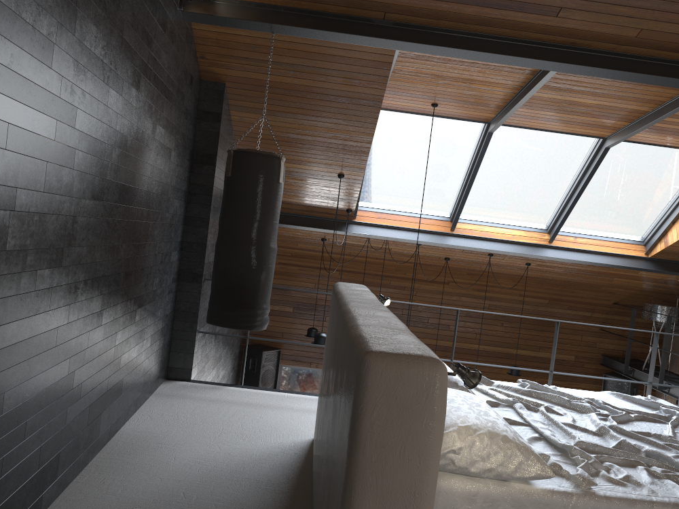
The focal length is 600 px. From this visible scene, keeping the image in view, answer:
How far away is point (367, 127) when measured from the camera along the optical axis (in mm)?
5686

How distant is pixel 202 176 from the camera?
5251 mm

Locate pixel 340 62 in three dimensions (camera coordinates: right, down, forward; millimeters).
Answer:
(8, -1540, 4819)

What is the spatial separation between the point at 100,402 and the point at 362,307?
175cm

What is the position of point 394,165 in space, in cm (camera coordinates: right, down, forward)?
(67, -109, 732)

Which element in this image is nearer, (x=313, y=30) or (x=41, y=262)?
(x=41, y=262)

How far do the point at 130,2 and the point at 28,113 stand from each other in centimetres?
126

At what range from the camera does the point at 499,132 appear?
6.83 meters

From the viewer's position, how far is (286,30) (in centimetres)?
429

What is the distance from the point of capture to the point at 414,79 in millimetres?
5688

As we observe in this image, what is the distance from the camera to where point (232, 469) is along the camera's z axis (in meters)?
3.47

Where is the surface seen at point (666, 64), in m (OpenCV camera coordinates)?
(2.41, -1.41, 4.45)

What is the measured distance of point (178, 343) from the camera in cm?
528

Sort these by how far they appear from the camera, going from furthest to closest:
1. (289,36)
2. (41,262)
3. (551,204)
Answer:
(551,204), (289,36), (41,262)

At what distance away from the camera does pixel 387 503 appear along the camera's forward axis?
1.60m

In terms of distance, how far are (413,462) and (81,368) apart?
2.05 metres

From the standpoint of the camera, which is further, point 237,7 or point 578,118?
point 578,118

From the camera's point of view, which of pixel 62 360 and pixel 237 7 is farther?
pixel 237 7

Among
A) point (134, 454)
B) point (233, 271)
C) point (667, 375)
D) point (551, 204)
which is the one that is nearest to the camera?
point (134, 454)

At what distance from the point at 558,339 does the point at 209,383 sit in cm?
684

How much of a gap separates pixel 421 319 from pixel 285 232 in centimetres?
305

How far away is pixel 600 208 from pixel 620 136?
1.51 meters

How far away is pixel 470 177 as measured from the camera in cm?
710
